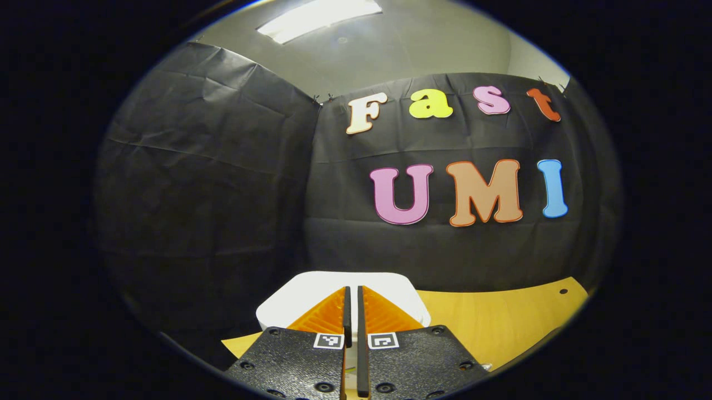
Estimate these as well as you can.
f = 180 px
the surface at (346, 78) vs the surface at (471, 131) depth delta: 96 centimetres.
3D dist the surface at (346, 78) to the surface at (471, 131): 172 centimetres.
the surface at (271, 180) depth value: 74 centimetres.
